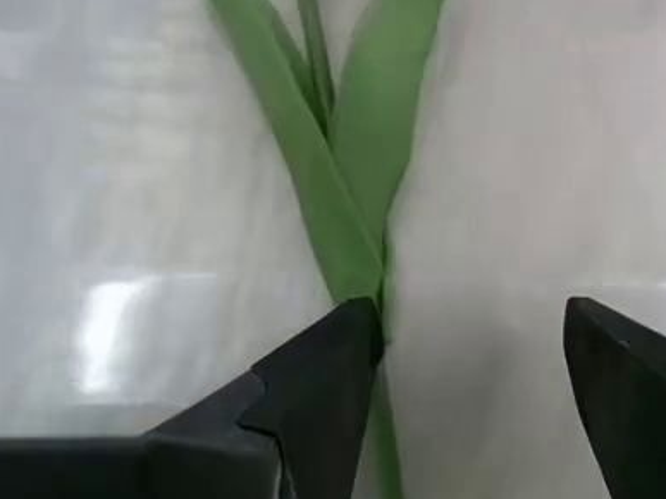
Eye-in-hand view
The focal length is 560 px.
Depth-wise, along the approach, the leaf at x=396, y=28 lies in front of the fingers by 0.04 m.
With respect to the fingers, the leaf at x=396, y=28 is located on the left.
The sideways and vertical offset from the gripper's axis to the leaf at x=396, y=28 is 0.01 m left and 0.06 m up.
